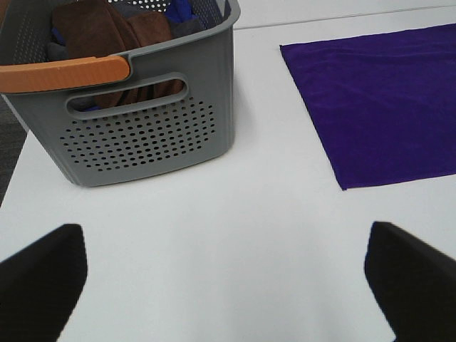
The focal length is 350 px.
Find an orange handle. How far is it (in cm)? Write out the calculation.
Pixel: (90, 70)
Endpoints: (63, 60), (65, 88)
Apparent size = √((65 - 63)² + (88 - 60)²) = 28 px
Physical size ≈ 2.4 cm
Distance = focal length × physical size / apparent size = 350 × 2.4 / 28 = 30.0 cm
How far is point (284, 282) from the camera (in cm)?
36.5
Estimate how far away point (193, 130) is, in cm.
41.8
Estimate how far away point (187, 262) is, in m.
0.39
